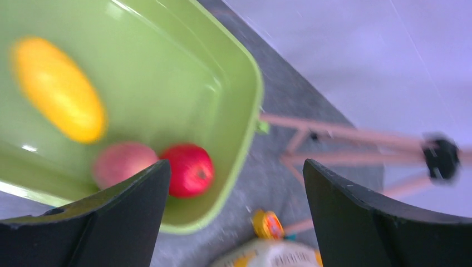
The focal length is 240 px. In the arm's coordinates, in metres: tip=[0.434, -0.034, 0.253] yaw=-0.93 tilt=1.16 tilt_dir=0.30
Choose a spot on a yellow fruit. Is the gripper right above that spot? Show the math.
Yellow fruit: pixel (56, 86)
Spot straight below the gripper: (132, 170)
Offset right in the picture ≈ -0.094 m
Offset up in the picture ≈ 0.083 m
Picture right, in the arm's axes = (cos(yaw), sin(yaw)) = (cos(-0.93), sin(-0.93)) = (0.598, -0.802)
Picture up, in the arm's axes = (-sin(yaw), cos(yaw)) = (0.802, 0.598)
Move = offset right * picture right + offset up * picture up = -0.094 * (0.598, -0.802) + 0.083 * (0.802, 0.598) = (0.010, 0.125) m
Target = tip + move = (0.434, -0.034) + (0.010, 0.125) = (0.444, 0.091) m
Distance to move = sqrt(0.010^2 + 0.125^2) = 0.125 m
Lined up (within 0.02 m)? 0.125 >= 0.02, so no
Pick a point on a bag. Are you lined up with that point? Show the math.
Bag: pixel (264, 252)
Spot straight below the gripper: (132, 170)
Offset right in the picture ≈ 0.199 m
Offset up in the picture ≈ -0.132 m
Picture right, in the arm's axes = (cos(yaw), sin(yaw)) = (cos(-0.93), sin(-0.93)) = (0.598, -0.802)
Picture up, in the arm's axes = (-sin(yaw), cos(yaw)) = (0.802, 0.598)
Move = offset right * picture right + offset up * picture up = 0.199 * (0.598, -0.802) + (-0.132) * (0.802, 0.598) = (0.013, -0.239) m
Target = tip + move = (0.434, -0.034) + (0.013, -0.239) = (0.447, -0.273) m
Distance to move = sqrt(0.013^2 + (-0.239)^2) = 0.239 m
Lined up (within 0.02 m)? 0.239 >= 0.02, so no
